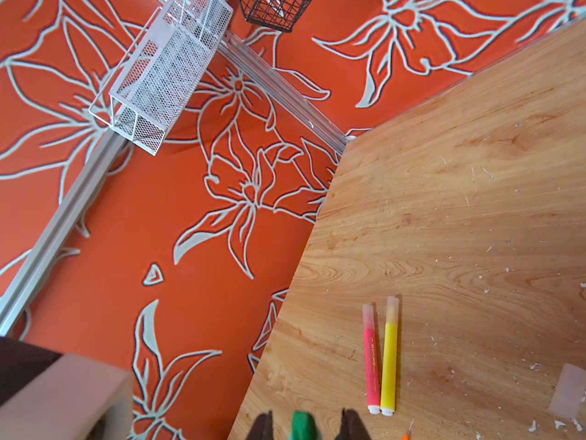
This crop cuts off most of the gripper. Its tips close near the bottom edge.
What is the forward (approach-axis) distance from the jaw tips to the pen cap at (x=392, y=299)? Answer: The pen cap at (x=392, y=299): 27.8 cm.
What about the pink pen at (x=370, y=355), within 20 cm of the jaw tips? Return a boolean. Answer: False
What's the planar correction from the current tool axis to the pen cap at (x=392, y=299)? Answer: You'd move 11.8 cm to the right and 15.5 cm down.
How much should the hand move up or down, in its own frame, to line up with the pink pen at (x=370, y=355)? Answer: It's 20.4 cm down in the gripper's frame.
